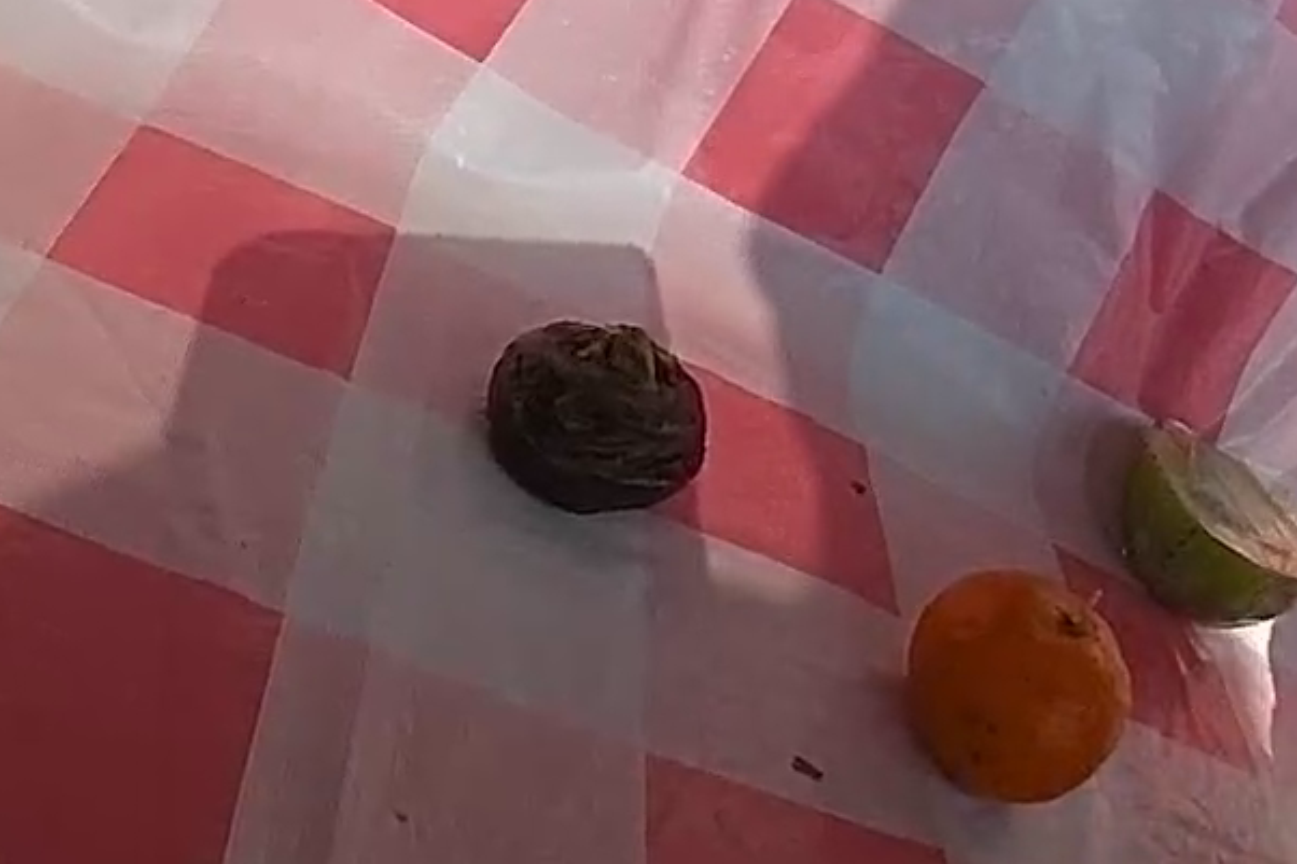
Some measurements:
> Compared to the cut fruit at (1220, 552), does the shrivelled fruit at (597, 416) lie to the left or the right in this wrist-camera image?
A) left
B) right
A
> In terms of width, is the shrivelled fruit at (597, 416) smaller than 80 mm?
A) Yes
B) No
A
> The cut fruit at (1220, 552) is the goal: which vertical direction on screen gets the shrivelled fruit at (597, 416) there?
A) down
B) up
A
